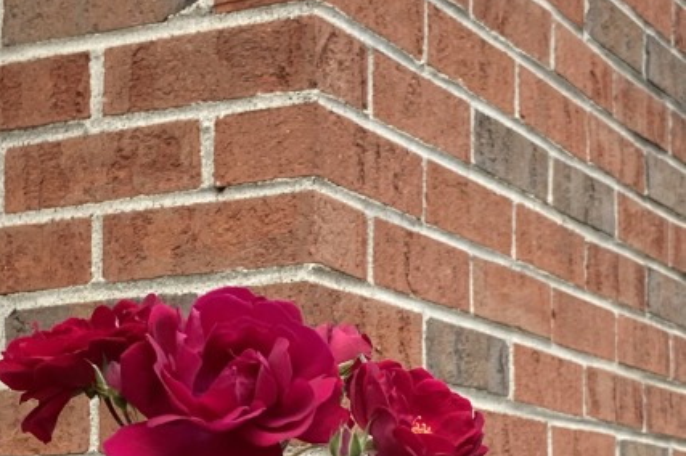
1. What's the camera's distance to the weathered brick at pixel x=235, y=236? I need it in m. A rough figure will do. Return JSON.
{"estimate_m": 1.8}
2. How long would the weathered brick at pixel x=235, y=236 be if I held it up to a ruler? I need it in m. A rough figure will do. Return JSON.
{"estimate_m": 0.2}
3. Camera-to-red brick at pixel x=236, y=65 range? I need it in m. A rough figure will do. Return JSON.
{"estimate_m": 1.8}
4. What's the real length of the red brick at pixel x=236, y=65, longest dimension? I need it in m. A rough figure will do. Return JSON.
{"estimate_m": 0.2}
5. What distance is the dark red rose at pixel x=225, y=400 from the camera at? I need it in m. A rough figure will do. Return JSON.
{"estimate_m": 1.1}
6. What is the distance between the weathered brick at pixel x=235, y=236 and the dark red rose at pixel x=225, y=400, measured point to point? I need it in m. A rough figure will do. Return JSON.
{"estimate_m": 0.7}
